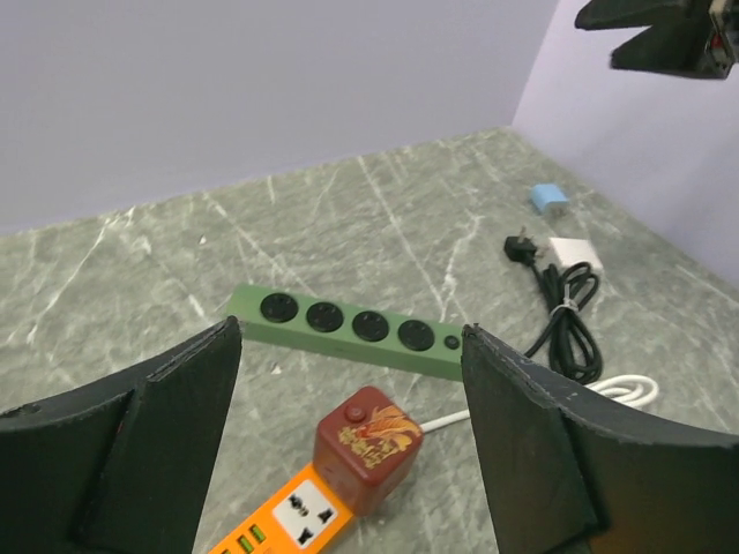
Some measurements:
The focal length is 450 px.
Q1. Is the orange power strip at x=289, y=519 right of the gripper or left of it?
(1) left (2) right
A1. 1

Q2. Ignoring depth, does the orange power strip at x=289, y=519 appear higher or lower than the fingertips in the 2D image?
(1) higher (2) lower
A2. 2

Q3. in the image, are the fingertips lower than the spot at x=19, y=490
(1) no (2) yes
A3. 1

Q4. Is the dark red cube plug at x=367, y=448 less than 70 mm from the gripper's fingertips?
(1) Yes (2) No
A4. 2

